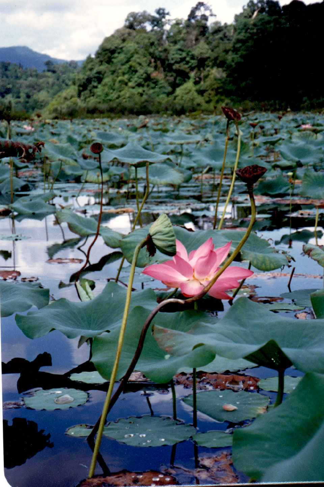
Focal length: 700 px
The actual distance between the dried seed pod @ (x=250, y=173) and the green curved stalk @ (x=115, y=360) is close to 0.47 m.
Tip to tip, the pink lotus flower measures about 0.26 m.
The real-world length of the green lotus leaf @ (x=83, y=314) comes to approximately 0.38 m.
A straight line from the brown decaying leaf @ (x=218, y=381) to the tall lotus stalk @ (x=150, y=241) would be 0.54 m long.
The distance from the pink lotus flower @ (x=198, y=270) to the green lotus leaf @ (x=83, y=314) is 0.45 m.
